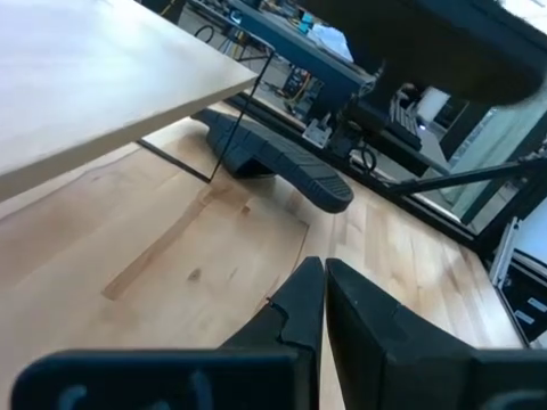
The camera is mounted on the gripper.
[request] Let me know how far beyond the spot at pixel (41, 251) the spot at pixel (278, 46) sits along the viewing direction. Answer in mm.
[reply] 723 millimeters
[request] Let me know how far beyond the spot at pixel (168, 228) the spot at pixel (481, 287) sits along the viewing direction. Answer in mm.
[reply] 252 millimeters
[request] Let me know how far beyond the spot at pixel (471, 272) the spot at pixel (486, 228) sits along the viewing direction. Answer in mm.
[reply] 107 millimeters
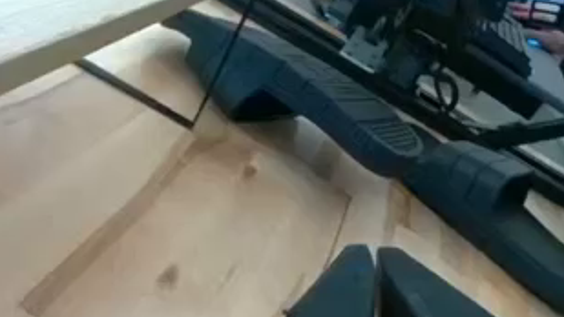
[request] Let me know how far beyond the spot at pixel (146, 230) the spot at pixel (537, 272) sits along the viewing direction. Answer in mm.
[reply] 154 millimeters
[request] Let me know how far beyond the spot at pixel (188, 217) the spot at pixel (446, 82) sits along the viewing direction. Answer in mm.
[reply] 415 millimeters
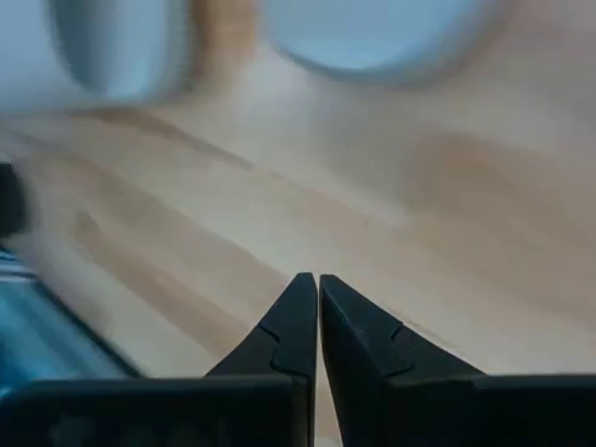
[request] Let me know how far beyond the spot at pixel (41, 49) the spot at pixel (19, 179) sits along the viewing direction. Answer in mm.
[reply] 161 millimeters
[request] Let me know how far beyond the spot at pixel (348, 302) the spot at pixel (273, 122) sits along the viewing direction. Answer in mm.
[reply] 100 millimeters
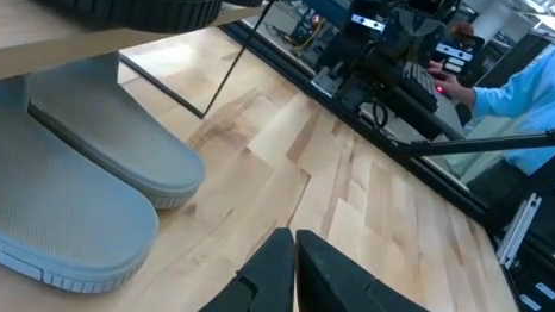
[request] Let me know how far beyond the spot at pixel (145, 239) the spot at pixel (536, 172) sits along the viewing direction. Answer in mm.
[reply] 450 millimeters
